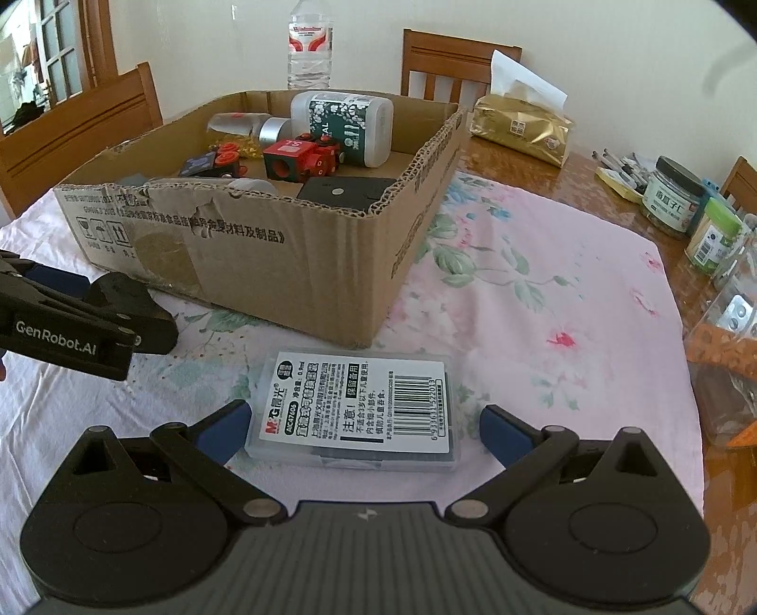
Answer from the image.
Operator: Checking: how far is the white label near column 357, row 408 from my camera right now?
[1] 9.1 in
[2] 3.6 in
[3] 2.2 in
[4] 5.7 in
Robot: 4
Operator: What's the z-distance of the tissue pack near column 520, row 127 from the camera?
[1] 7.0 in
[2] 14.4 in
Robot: 2
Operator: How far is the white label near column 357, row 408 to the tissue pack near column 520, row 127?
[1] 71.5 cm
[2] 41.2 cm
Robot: 2
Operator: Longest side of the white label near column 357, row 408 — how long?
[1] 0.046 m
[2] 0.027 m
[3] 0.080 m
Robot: 3
